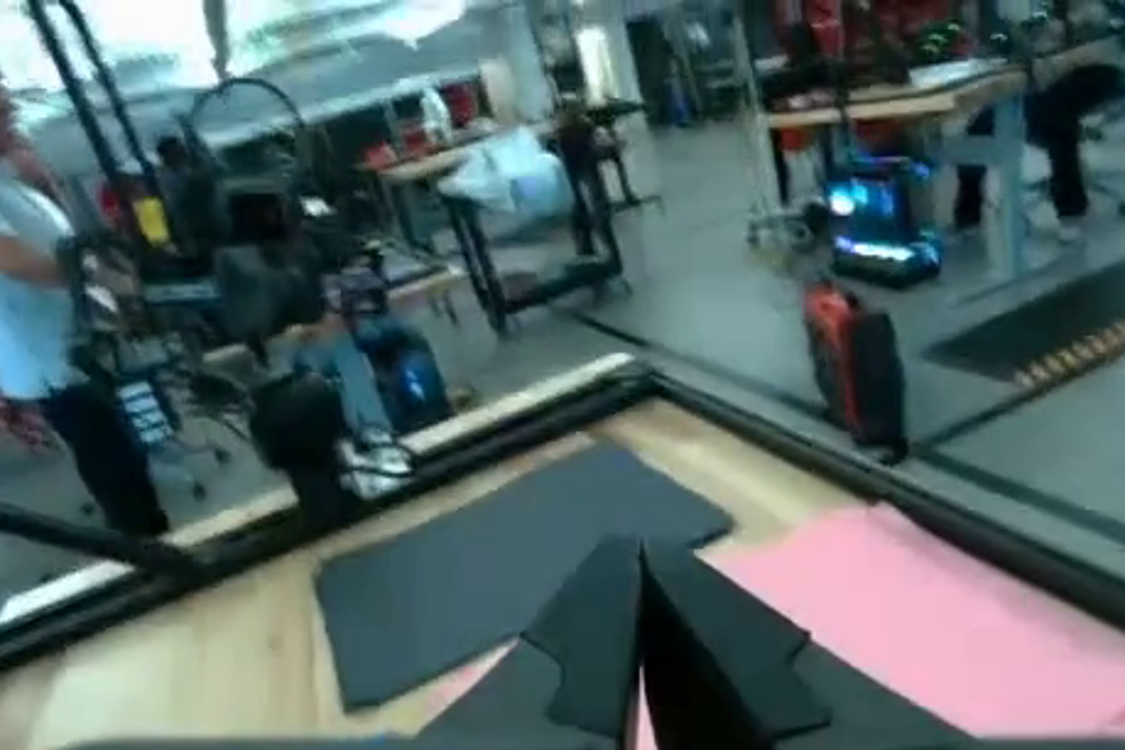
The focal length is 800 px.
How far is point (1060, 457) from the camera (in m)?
2.09
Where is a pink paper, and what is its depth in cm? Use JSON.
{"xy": [976, 648], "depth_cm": 42.6}
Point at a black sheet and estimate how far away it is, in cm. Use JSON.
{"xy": [432, 596], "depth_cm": 63.4}
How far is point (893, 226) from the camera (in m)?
3.40
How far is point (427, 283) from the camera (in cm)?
235.2
